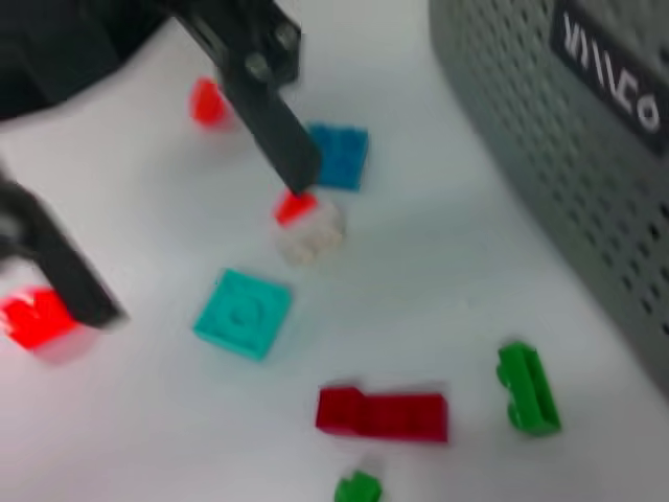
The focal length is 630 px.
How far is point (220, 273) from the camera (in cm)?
29.6
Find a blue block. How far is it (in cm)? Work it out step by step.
Pixel: (245, 313)
Edge pixels: (227, 349), (258, 279)
Size in the image = sqrt((258 - 227)^2 + (349 - 279)^2) = 77 px
Real size: about 3.4 cm
Depth = focal length * real size / size in the image = 630 * 3.4 / 77 = 27.8 cm
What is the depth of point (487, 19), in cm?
23.9
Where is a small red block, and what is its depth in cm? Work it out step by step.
Pixel: (36, 319)
Edge pixels: (27, 299), (47, 340)
Size in the image = sqrt((47 - 27)^2 + (340 - 299)^2) = 46 px
Real size: about 2.0 cm
Depth = focal length * real size / size in the image = 630 * 2.0 / 46 = 27.4 cm
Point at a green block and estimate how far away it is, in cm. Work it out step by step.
Pixel: (533, 412)
Edge pixels: (509, 344), (540, 434)
Size in the image = sqrt((540 - 509)^2 + (434 - 344)^2) = 95 px
Real size: about 3.4 cm
Depth = focal length * real size / size in the image = 630 * 3.4 / 95 = 22.5 cm
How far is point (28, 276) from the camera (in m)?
0.308
